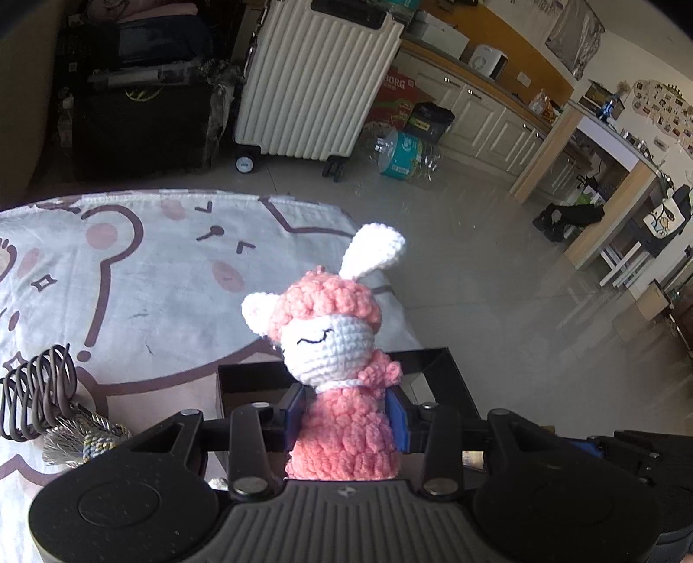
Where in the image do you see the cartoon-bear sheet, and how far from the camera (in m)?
[152, 269], 0.299 m

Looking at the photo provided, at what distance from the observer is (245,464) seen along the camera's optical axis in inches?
2.65

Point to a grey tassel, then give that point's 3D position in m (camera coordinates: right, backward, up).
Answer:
(82, 442), at (-0.176, -0.151, -0.085)

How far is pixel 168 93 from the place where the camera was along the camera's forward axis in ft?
1.645

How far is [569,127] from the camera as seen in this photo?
1222mm

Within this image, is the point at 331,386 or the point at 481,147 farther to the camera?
the point at 481,147

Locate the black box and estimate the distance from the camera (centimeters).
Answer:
(451, 381), 27.2 centimeters

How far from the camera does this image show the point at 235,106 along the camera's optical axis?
68.1 centimetres

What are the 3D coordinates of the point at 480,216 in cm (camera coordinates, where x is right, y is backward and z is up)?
(54.1, -116.9, 39.6)

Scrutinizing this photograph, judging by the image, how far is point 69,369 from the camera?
16.8 centimetres

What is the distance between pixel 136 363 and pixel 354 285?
21.3 cm

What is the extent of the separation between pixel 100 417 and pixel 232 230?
0.273 m

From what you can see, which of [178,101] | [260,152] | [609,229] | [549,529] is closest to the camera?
[549,529]

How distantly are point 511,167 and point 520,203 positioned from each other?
1.088 ft

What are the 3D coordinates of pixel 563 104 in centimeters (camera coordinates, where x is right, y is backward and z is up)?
(197.8, -194.3, 191.5)

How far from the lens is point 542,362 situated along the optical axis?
0.746 meters

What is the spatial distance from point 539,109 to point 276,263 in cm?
281.3

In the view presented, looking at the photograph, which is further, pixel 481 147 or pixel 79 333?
pixel 481 147

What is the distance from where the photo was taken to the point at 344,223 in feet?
1.527

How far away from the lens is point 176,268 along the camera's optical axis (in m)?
0.311
